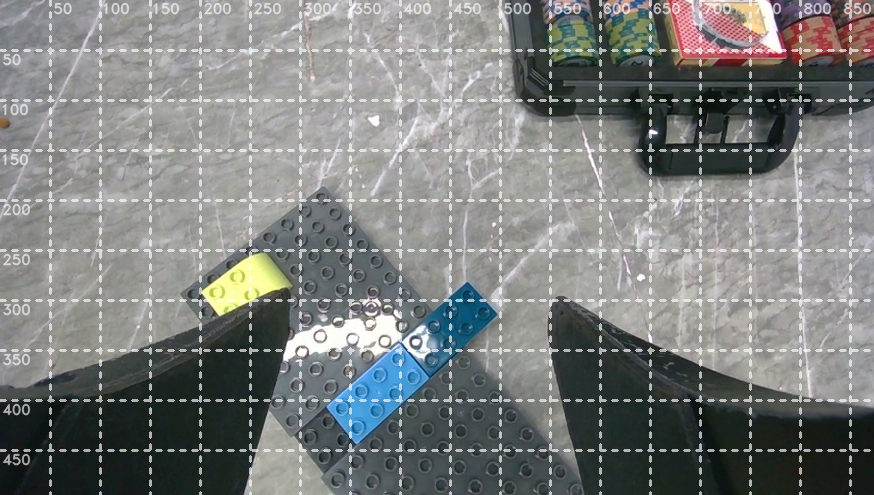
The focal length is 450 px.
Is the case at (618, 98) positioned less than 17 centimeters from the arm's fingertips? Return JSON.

{"answer": false}

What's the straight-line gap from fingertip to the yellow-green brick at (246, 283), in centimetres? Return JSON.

{"answer_cm": 19.2}

